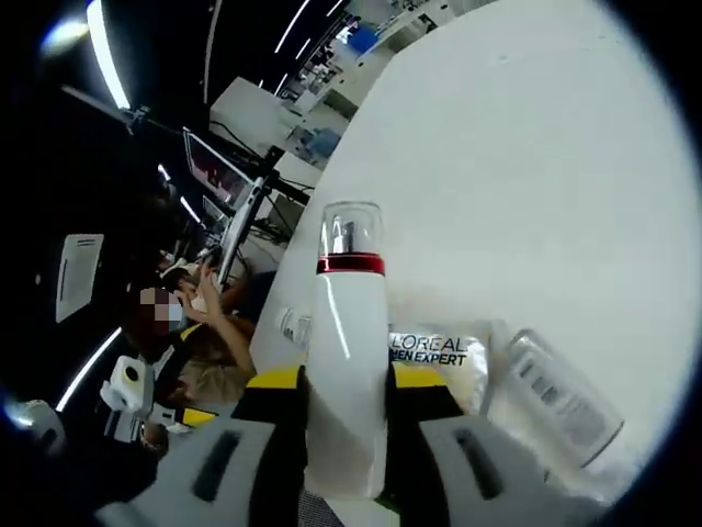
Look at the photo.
Where along the depth axis is point (x=430, y=418), counting from the camera? Reply in plain English.
The distance from the camera to point (x=430, y=418) is 6.1 cm.
What is the range offset of point (x=387, y=281) behind point (x=457, y=286)? Reply in plain English.
Measured from the camera, point (x=387, y=281) sits behind point (x=457, y=286) by 6.4 cm.
Which one is more in the foreground, point (x=487, y=131) or point (x=257, y=104)? Reply in plain English.
Looking at point (x=487, y=131) and point (x=257, y=104), the camera sits closer to point (x=487, y=131).
Tell which is farther away: point (x=484, y=300) or point (x=392, y=300). Reply in plain English.
In terms of distance to the camera, between point (x=484, y=300) and point (x=392, y=300) the larger belongs to point (x=392, y=300).
